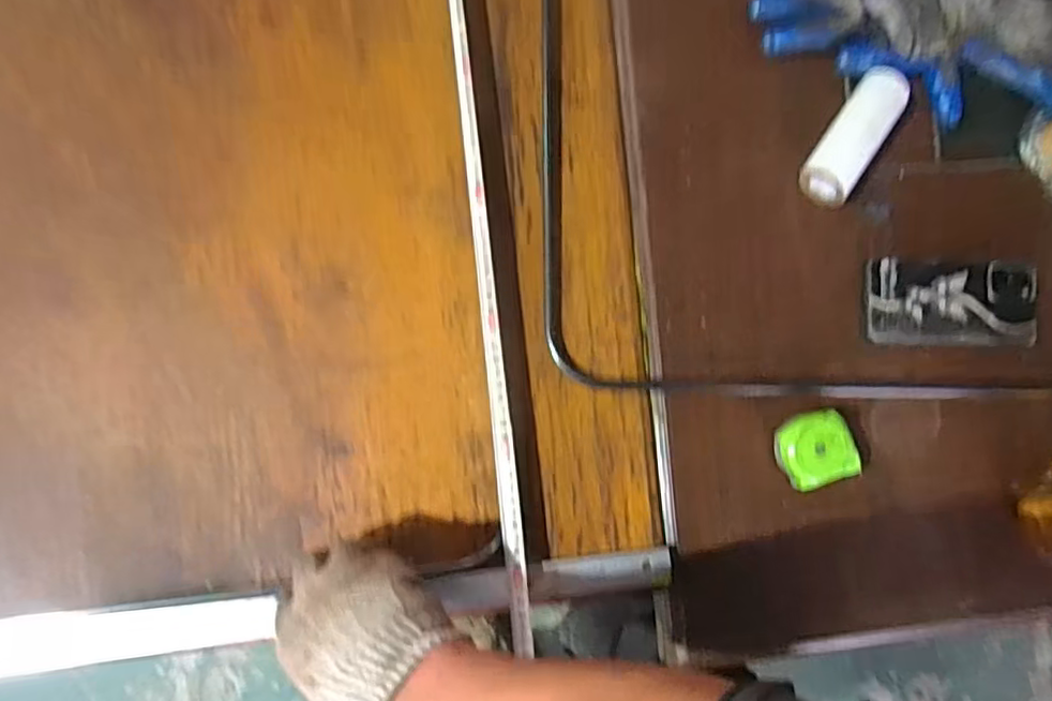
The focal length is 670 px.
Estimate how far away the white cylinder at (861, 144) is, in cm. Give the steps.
Opposite edges: (899, 70), (812, 201)
Actual size across the line of sight ~ 12.8 cm
Size in pixels = sqrt((899 - 812)**2 + (201 - 70)**2) = 157 px
Distance = focal length * actual size / size in pixels = 670 * 12.8 / 157 = 54.6 cm
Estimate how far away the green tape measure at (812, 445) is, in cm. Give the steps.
Opposite edges: (776, 463), (854, 436)
Actual size across the line of sight ~ 6.8 cm
Size in pixels = sqrt((854 - 776)**2 + (463 - 436)**2) = 83 px
Distance = focal length * actual size / size in pixels = 670 * 6.8 / 83 = 54.9 cm
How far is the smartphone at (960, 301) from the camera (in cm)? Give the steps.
Opposite edges: (863, 301), (1037, 301)
Actual size across the line of sight ~ 14.9 cm
Size in pixels = 1037 - 863 = 174 px
Distance = focal length * actual size / size in pixels = 670 * 14.9 / 174 = 57.4 cm
